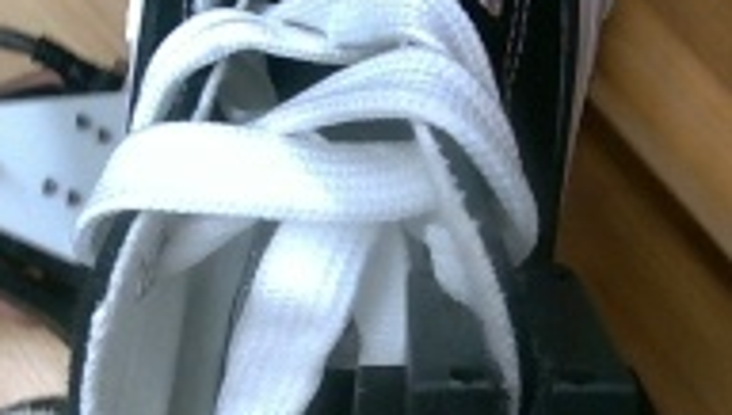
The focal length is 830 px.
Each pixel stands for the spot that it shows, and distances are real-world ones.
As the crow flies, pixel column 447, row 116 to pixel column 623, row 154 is 11.6 in.
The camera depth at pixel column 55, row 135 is 9.4 in.
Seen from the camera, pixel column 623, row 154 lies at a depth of 14.6 in.
